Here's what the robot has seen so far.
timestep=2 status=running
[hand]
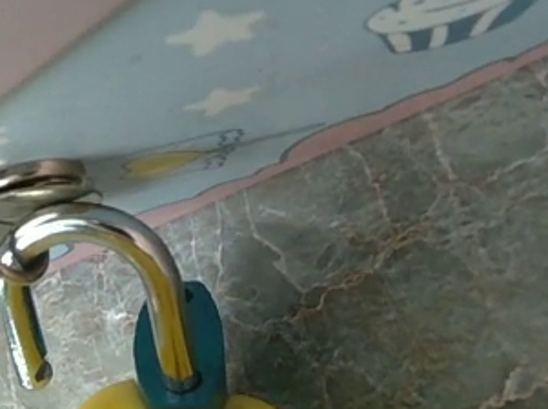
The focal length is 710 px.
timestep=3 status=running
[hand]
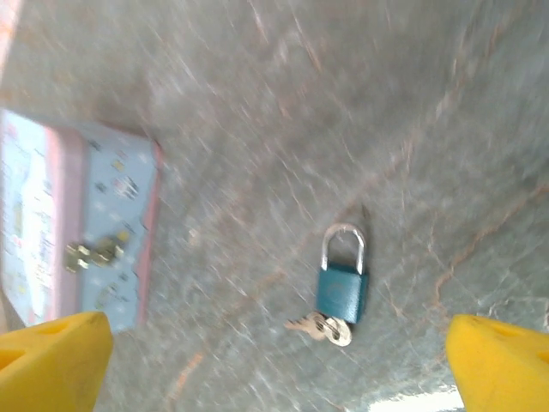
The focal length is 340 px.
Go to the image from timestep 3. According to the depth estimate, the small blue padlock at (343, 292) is 165 millimetres from the camera.
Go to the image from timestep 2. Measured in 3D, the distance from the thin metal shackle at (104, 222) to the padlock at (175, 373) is 21 millimetres.
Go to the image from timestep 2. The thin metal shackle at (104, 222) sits 76 millimetres from the camera.
